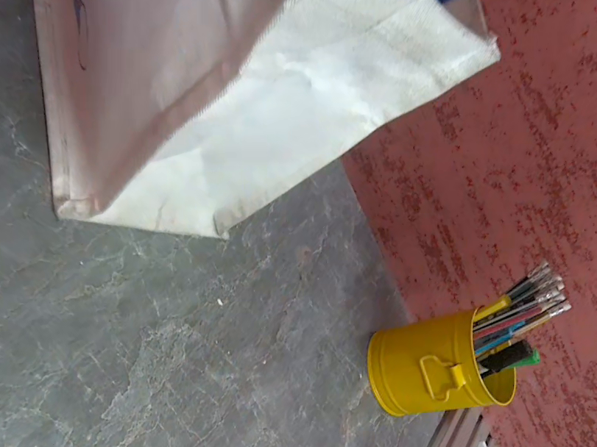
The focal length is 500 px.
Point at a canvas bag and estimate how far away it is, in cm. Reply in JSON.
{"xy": [236, 42], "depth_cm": 22.2}
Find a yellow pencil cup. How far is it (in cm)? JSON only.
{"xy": [422, 367], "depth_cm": 48.1}
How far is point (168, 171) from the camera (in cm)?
34.7
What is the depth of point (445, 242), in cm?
62.6
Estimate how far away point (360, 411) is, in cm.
51.0
